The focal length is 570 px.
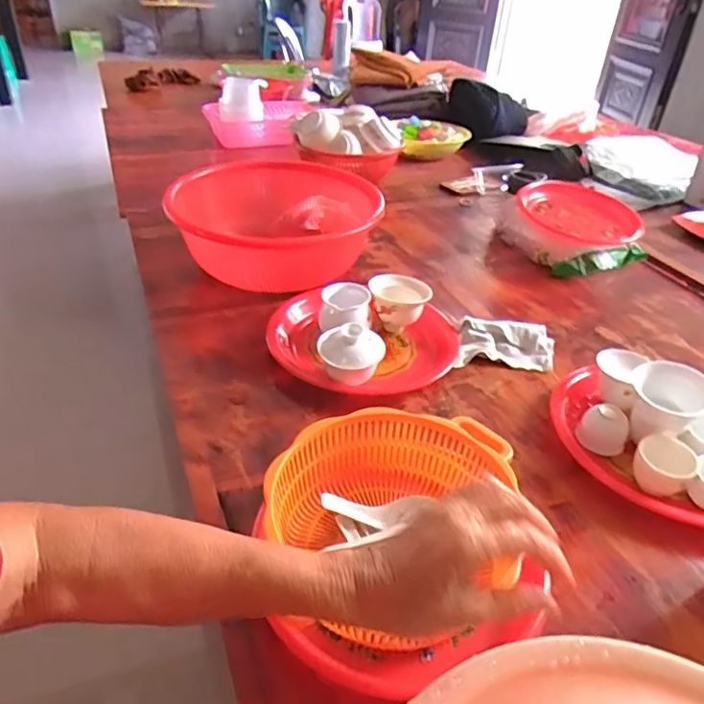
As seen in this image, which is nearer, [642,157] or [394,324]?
[394,324]

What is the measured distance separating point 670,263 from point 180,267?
90.3cm

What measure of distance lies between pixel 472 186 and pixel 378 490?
95.7cm

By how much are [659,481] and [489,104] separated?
1243 mm

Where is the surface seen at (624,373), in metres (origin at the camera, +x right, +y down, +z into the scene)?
(0.315, 0.025, 0.655)

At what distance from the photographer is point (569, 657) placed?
0.35m

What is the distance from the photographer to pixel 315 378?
0.71 meters

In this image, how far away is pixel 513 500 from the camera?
0.35m

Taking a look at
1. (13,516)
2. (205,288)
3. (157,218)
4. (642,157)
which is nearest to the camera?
(13,516)

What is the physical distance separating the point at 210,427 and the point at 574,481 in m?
0.41

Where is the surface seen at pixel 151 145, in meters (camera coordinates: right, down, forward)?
(-0.545, -0.561, 1.537)

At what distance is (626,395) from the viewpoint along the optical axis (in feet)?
2.22

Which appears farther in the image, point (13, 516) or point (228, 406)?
point (228, 406)

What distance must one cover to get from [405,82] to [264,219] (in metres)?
0.81

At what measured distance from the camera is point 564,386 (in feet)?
2.39

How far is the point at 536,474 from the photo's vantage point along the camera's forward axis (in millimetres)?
618

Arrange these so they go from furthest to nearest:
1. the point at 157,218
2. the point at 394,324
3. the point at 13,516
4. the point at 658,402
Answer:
the point at 157,218 > the point at 394,324 > the point at 658,402 > the point at 13,516

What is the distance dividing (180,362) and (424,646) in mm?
460

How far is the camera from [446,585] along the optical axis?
31.3 centimetres

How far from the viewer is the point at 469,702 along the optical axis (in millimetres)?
328

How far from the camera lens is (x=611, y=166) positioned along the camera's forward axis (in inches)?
56.13

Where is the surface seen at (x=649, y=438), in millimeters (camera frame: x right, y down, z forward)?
(315, 92, 599)
